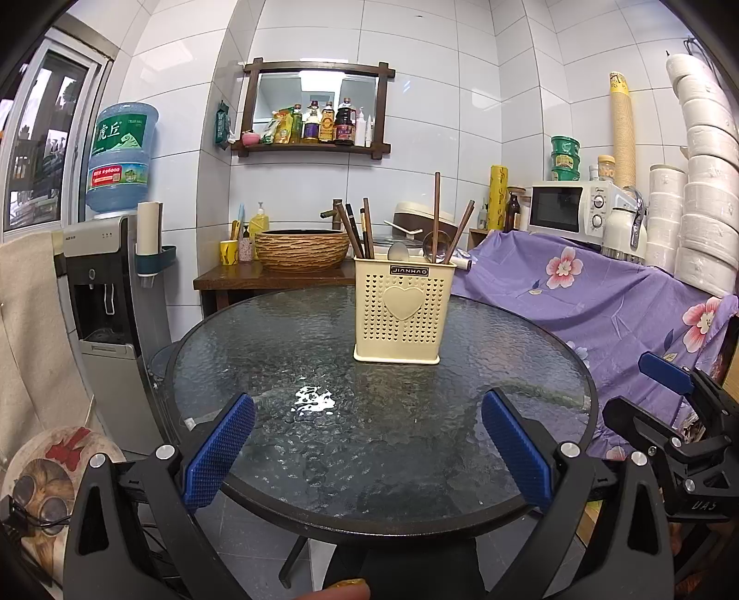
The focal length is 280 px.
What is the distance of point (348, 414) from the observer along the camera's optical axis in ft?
1.025

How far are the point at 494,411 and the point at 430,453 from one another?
0.190 meters

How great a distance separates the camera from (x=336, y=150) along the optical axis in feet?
3.965

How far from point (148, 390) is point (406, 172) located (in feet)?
4.977

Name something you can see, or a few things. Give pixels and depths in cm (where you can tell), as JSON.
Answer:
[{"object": "blue bottle", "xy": [121, 159]}, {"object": "metal spoon", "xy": [397, 252], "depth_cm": 38.8}, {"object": "ladle", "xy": [437, 217], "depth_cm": 40.4}, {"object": "round glass desk", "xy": [324, 439]}]

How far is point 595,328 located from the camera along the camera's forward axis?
626 millimetres

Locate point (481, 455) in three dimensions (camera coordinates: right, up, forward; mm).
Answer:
(117, -150, 249)

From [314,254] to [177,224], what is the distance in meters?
0.558

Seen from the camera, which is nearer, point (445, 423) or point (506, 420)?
point (506, 420)

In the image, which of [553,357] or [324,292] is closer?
[553,357]

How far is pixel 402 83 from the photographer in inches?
45.78

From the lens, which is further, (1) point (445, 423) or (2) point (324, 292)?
(2) point (324, 292)

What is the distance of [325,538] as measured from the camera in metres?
0.168

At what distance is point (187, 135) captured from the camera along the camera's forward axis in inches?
29.35

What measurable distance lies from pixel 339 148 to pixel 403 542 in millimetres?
1396

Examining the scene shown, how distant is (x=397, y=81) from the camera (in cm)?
115.4

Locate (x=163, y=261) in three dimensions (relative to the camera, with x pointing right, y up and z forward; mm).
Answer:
(-677, 164, 745)

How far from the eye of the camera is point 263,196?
125.3 cm
